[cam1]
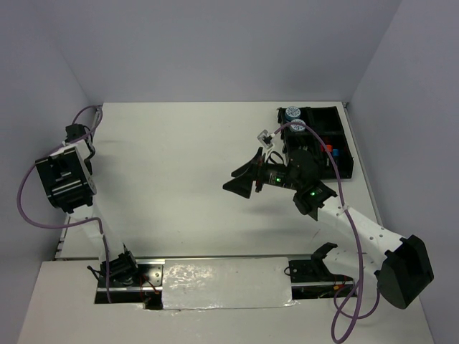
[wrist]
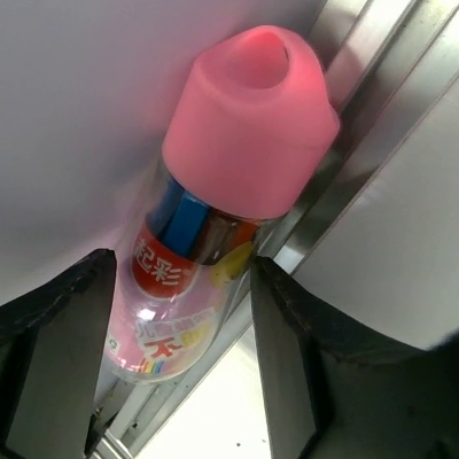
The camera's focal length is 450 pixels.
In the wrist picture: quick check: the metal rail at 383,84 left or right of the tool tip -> right
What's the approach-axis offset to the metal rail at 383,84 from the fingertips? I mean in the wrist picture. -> 1.4 centimeters
